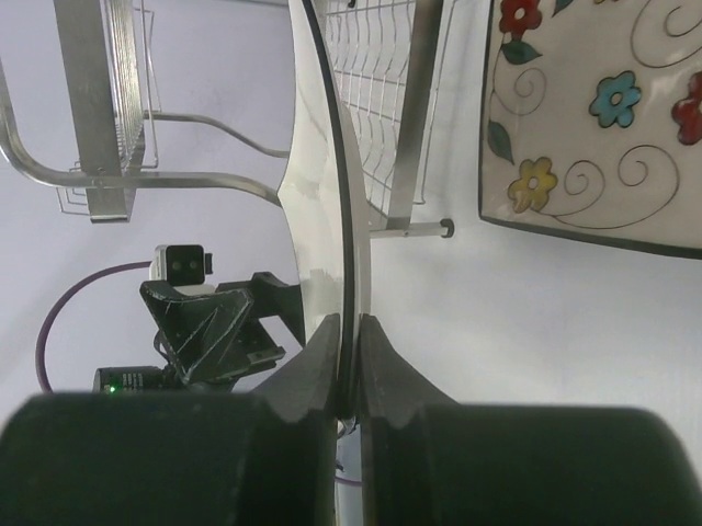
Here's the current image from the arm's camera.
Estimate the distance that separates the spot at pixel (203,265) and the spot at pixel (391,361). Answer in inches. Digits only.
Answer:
14.9
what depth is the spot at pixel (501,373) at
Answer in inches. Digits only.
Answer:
17.4
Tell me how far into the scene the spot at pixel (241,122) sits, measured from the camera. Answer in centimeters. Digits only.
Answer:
89.0
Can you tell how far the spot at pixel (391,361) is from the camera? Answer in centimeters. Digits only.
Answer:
9.5
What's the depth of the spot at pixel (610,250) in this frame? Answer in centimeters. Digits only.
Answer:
31.3
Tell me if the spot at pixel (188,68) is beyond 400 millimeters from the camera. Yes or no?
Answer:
yes
